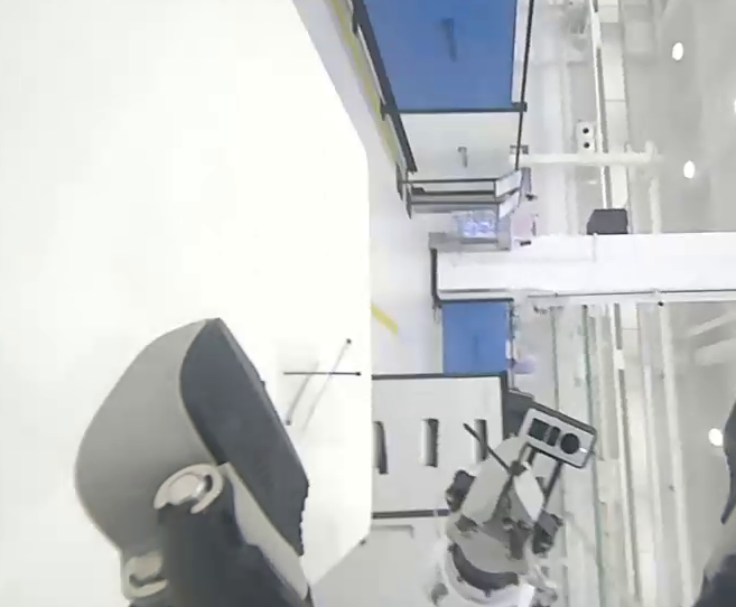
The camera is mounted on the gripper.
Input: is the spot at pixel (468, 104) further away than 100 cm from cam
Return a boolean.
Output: True
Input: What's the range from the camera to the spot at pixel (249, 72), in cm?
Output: 43 cm
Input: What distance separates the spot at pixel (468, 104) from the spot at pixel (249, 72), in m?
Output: 2.14 m
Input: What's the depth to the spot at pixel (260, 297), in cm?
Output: 46 cm
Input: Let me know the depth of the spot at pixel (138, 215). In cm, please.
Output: 31 cm
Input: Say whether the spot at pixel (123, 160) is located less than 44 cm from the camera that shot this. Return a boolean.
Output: True
